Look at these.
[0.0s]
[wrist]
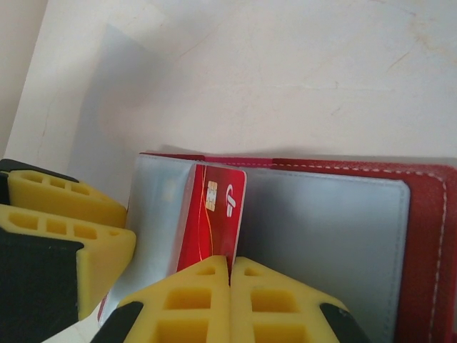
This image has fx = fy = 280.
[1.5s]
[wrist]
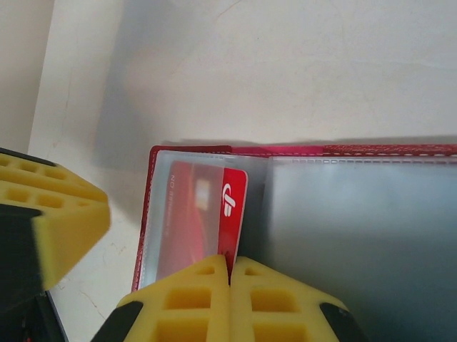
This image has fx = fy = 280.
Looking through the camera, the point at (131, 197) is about 18.1 cm away.
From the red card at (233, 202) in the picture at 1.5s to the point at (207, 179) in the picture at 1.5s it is 2.2 cm.
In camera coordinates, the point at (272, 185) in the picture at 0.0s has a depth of 11.1 cm.
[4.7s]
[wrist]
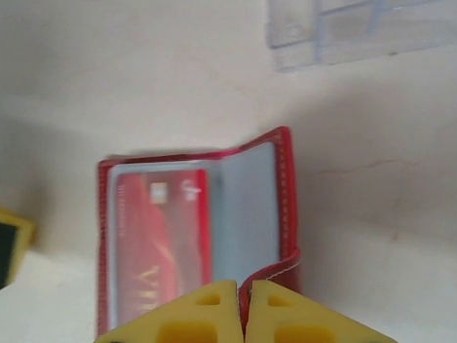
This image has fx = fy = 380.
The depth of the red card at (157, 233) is 19.9 cm.
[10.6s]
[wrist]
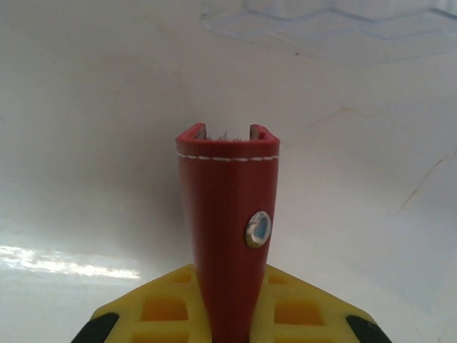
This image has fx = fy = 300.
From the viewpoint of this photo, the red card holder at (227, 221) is 5.5 cm away.
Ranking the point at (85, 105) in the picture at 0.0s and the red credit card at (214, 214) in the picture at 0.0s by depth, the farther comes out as the point at (85, 105) in the picture at 0.0s.
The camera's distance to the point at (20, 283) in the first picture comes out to 10.1 cm.
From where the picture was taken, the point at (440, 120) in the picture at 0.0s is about 8.0 cm away.
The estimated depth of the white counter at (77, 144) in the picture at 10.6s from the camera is 12.7 cm.
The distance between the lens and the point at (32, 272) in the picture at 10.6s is 12.7 cm.
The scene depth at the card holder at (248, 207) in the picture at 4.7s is 19.0 cm.
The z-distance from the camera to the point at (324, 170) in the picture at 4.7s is 18.4 cm.
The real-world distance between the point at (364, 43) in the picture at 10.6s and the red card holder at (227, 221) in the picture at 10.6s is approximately 18.3 cm.
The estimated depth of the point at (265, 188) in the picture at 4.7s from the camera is 18.1 cm.
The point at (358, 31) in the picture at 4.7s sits 18.1 cm from the camera.
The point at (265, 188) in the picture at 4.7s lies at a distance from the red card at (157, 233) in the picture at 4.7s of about 6.2 cm.
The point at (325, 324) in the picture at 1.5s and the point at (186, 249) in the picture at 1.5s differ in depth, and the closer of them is the point at (325, 324) in the picture at 1.5s.
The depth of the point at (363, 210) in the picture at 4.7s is 17.6 cm.
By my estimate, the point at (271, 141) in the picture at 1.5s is 10.4 cm from the camera.
